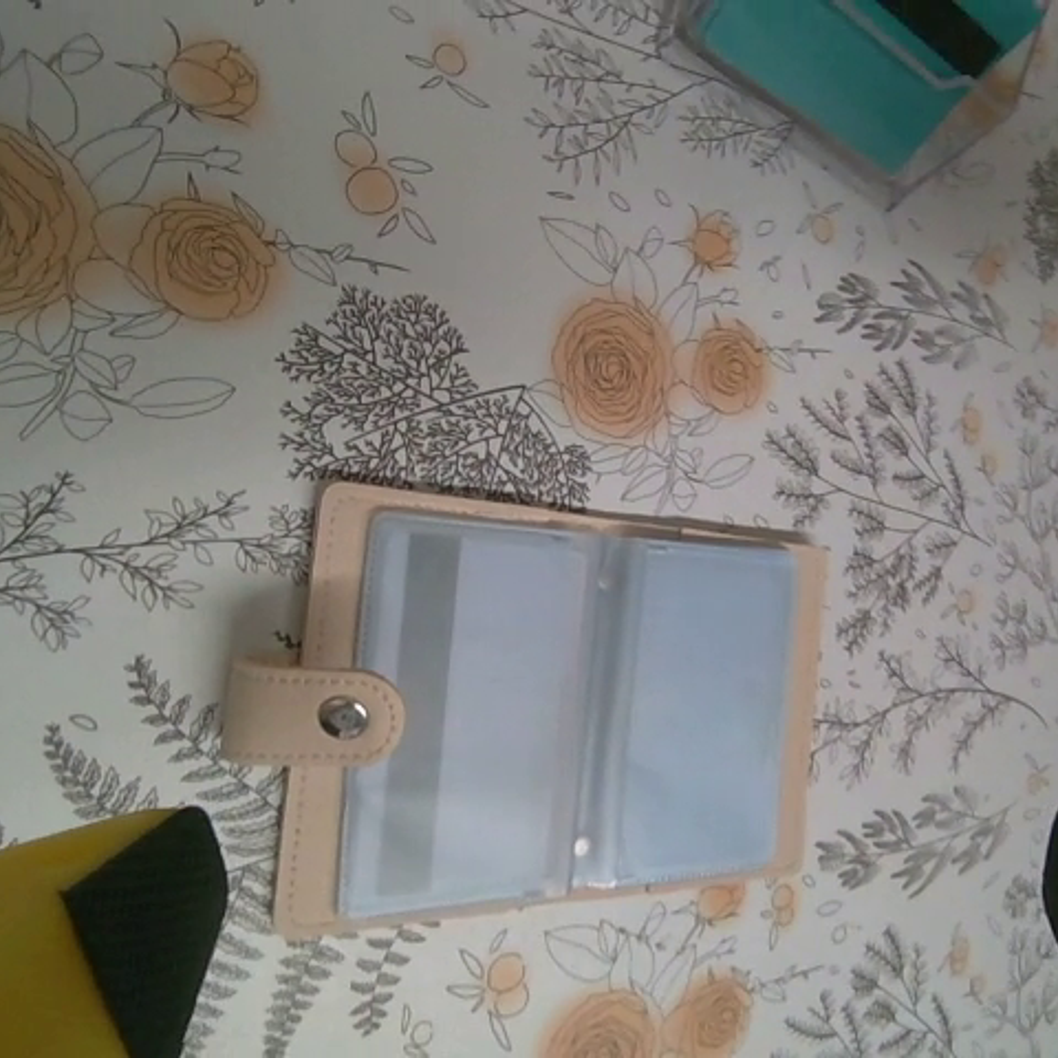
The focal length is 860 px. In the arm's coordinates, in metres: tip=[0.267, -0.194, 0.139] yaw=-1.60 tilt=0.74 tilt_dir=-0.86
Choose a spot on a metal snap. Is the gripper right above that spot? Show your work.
Metal snap: pixel (340, 715)
Spot straight below the gripper: (367, 712)
Offset right in the picture: about -0.004 m
Offset up in the picture: about -0.001 m
Picture right, in the arm's axes = (cos(yaw), sin(yaw)) = (cos(-1.60), sin(-1.60)) = (-0.029, -1.000)
Picture up, in the arm's axes = (-sin(yaw), cos(yaw)) = (1.000, -0.029)
Move = offset right * picture right + offset up * picture up = -0.004 * (-0.029, -1.000) + (-0.001) * (1.000, -0.029) = (-0.001, 0.004) m
New position = tip + move = (0.267, -0.194) + (-0.001, 0.004) = (0.266, -0.190) m
Distance to move = sqrt((-0.001)^2 + 0.004^2) = 0.004 m
Lined up (within 0.02 m)? 0.004 < 0.02, so yes
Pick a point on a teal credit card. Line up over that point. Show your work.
Teal credit card: pixel (812, 54)
Spot straight below the gripper: (367, 712)
Offset right in the picture: about 0.135 m
Offset up in the picture: about 0.178 m
Picture right, in the arm's axes = (cos(yaw), sin(yaw)) = (cos(-1.60), sin(-1.60)) = (-0.029, -1.000)
Picture up, in the arm's axes = (-sin(yaw), cos(yaw)) = (1.000, -0.029)
Move = offset right * picture right + offset up * picture up = 0.135 * (-0.029, -1.000) + 0.178 * (1.000, -0.029) = (0.174, -0.140) m
New position = tip + move = (0.267, -0.194) + (0.174, -0.140) = (0.441, -0.334) m
Distance to move = sqrt(0.174^2 + (-0.140)^2) = 0.223 m
Already lined up (within 0.02 m)? 0.223 >= 0.02, so no
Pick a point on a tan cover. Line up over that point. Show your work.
Tan cover: pixel (267, 737)
Spot straight below the gripper: (367, 712)
Offset right in the picture: about -0.018 m
Offset up in the picture: about -0.005 m
Picture right, in the arm's axes = (cos(yaw), sin(yaw)) = (cos(-1.60), sin(-1.60)) = (-0.029, -1.000)
Picture up, in the arm's axes = (-sin(yaw), cos(yaw)) = (1.000, -0.029)
Move = offset right * picture right + offset up * picture up = -0.018 * (-0.029, -1.000) + (-0.005) * (1.000, -0.029) = (-0.004, 0.018) m
New position = tip + move = (0.267, -0.194) + (-0.004, 0.018) = (0.263, -0.176) m
Distance to move = sqrt((-0.004)^2 + 0.018^2) = 0.018 m
Already lined up (within 0.02 m)? 0.018 < 0.02, so yes
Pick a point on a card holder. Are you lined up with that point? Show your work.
Card holder: pixel (596, 682)
Spot straight below the gripper: (367, 712)
Offset right in the picture: about 0.066 m
Offset up in the picture: about -0.003 m
Picture right, in the arm's axes = (cos(yaw), sin(yaw)) = (cos(-1.60), sin(-1.60)) = (-0.029, -1.000)
Picture up, in the arm's axes = (-sin(yaw), cos(yaw)) = (1.000, -0.029)
Move = offset right * picture right + offset up * picture up = 0.066 * (-0.029, -1.000) + (-0.003) * (1.000, -0.029) = (-0.005, -0.066) m
New position = tip + move = (0.267, -0.194) + (-0.005, -0.066) = (0.262, -0.260) m
Distance to move = sqrt((-0.005)^2 + (-0.066)^2) = 0.066 m
Lined up (within 0.02 m)? 0.066 >= 0.02, so no
